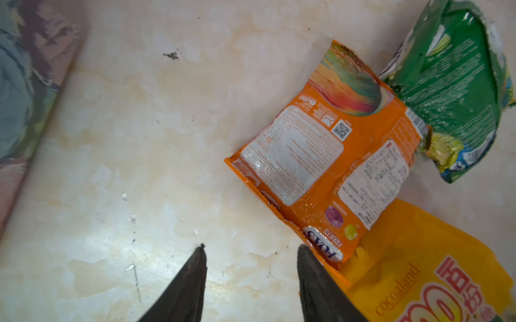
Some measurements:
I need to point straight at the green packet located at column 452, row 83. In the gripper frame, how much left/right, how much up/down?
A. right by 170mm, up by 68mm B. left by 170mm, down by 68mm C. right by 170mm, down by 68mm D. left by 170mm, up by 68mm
A
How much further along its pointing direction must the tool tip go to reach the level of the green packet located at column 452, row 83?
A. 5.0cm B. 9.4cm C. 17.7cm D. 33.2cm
B
